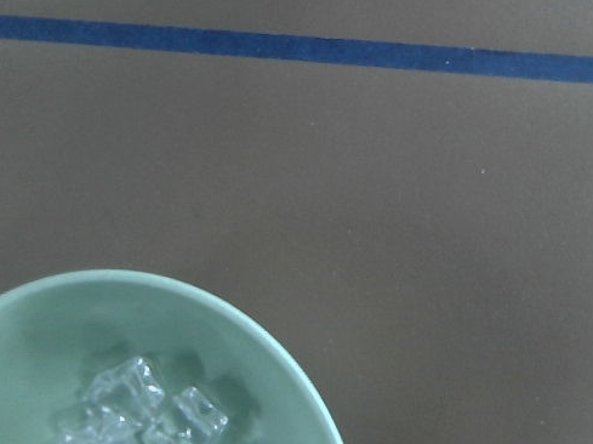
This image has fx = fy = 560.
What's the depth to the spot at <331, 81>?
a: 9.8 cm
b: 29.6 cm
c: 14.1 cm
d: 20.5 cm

d: 20.5 cm

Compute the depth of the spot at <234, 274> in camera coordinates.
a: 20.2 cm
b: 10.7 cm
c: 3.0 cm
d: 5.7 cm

a: 20.2 cm

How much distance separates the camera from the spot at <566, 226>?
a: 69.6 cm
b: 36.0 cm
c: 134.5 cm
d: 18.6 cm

d: 18.6 cm

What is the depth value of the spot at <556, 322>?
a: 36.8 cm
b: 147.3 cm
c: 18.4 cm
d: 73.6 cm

c: 18.4 cm

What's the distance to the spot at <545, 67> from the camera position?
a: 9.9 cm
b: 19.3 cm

b: 19.3 cm

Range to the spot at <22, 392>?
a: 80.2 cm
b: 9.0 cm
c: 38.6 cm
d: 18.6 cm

d: 18.6 cm

